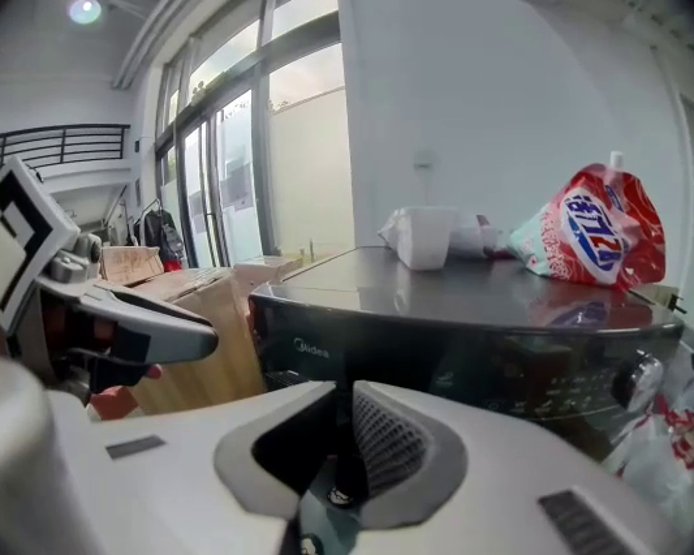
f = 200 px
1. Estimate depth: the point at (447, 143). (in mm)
around 797 millimetres
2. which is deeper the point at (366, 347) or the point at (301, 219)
the point at (301, 219)
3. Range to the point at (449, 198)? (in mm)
around 862 millimetres
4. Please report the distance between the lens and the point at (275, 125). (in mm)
around 1424 millimetres
